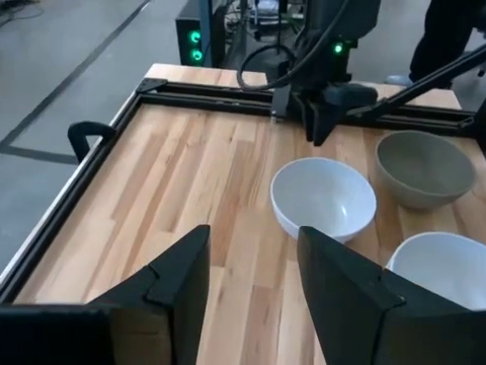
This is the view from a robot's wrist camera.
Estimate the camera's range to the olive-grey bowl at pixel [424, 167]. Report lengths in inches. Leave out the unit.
22.4
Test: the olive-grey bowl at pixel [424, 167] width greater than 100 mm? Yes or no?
Yes
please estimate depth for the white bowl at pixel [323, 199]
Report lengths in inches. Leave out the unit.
21.2
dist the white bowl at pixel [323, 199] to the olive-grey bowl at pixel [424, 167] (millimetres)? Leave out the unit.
196
